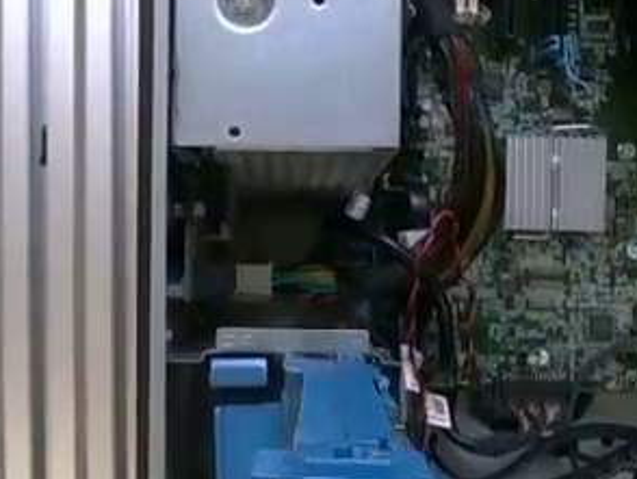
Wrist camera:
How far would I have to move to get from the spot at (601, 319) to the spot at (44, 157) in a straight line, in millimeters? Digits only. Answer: 266
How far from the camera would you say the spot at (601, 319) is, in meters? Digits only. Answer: 0.386
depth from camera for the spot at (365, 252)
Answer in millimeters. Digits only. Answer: 344
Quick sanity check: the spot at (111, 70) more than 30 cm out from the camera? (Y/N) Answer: Y
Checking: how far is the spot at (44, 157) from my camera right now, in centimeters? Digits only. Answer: 40.3
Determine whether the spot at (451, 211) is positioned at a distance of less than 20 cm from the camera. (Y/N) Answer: N
